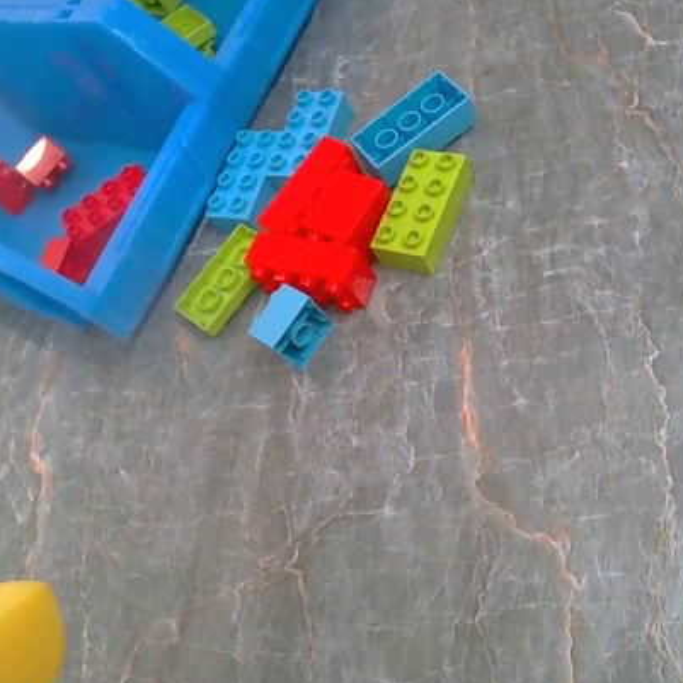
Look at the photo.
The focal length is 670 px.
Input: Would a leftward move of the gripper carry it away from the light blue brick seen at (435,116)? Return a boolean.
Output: true
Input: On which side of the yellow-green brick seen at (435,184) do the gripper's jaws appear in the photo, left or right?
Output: left
